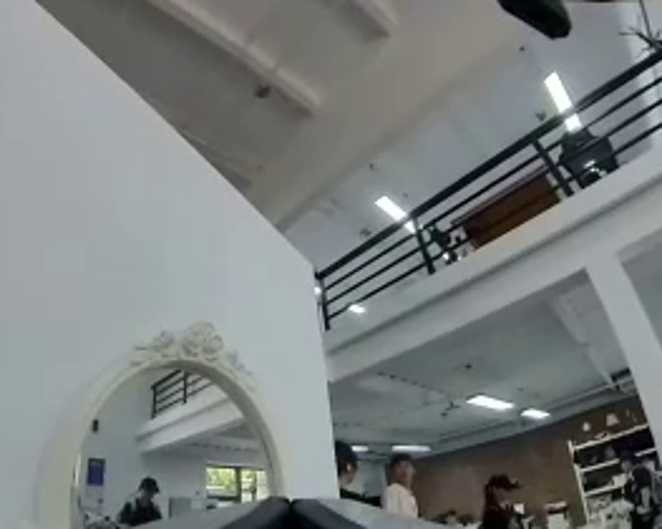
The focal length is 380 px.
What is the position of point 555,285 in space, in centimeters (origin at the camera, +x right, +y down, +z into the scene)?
(157.3, 12.0, 250.5)

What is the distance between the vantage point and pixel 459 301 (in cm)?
298.1

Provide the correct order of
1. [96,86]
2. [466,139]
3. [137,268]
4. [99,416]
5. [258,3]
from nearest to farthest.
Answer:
[99,416] → [137,268] → [96,86] → [258,3] → [466,139]

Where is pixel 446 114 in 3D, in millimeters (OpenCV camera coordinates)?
(1520, -1966, 4838)

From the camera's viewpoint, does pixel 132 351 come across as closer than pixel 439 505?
Yes

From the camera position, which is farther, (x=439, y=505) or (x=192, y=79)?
(x=439, y=505)

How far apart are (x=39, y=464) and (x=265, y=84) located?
17.135ft

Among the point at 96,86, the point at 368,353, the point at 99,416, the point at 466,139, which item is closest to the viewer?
the point at 99,416

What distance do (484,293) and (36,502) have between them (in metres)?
2.931

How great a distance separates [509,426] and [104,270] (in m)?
7.049

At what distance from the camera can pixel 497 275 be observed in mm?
2815

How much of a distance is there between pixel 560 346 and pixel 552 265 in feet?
7.086

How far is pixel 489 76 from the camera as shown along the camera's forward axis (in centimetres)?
446.1

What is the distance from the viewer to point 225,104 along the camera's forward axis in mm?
5006

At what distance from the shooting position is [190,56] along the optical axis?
438.5 cm

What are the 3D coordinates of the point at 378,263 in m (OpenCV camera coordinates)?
(0.512, -0.018, 4.069)

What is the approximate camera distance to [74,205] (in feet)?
2.424

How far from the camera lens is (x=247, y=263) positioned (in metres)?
1.122

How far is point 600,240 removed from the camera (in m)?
2.317

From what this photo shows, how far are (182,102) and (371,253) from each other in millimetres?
3292

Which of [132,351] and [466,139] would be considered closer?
[132,351]

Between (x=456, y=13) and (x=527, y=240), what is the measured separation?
10.615 feet

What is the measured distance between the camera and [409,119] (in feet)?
14.557
